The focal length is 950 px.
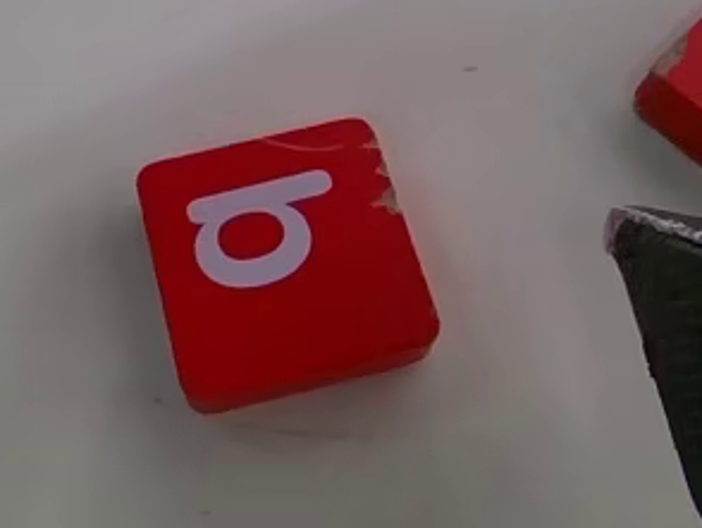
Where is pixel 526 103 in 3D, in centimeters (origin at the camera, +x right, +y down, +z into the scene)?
(2.5, -2.3, 13.8)

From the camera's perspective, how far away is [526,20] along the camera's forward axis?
0.467 ft

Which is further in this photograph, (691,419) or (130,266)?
(130,266)

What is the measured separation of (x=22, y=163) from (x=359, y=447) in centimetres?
6.0

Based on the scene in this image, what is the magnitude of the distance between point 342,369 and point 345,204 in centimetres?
2.1

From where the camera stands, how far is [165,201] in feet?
0.384

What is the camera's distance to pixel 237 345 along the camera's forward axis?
112 millimetres

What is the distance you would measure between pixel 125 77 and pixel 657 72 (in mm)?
74

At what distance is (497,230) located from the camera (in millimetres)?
130

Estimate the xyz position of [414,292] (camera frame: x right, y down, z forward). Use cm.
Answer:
(0.7, 0.3, 11.6)

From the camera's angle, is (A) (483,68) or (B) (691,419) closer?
(B) (691,419)

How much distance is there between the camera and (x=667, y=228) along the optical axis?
96 mm

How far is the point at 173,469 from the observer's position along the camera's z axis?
0.116 m

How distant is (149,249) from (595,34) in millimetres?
72

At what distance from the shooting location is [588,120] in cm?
13.7

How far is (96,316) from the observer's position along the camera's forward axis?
0.121 m

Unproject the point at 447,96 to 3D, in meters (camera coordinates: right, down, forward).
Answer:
(0.014, -0.024, 0.137)

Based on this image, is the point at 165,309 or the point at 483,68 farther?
the point at 483,68

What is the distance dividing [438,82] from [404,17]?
1.2 centimetres

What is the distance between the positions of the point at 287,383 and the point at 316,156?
0.096 ft

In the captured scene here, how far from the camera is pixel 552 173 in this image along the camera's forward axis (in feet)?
0.440
